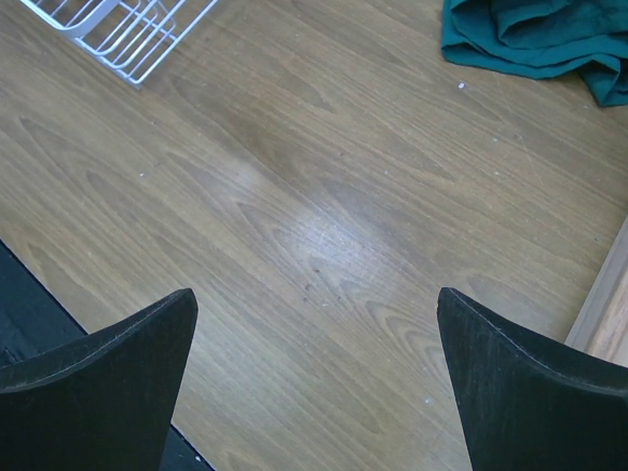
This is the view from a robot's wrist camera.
Looking down the gripper's axis, the fingertips are behind the teal cloth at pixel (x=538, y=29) by 12.6 inches.
The lateral offset of the teal cloth from the gripper fingertips is 7.9 inches right.
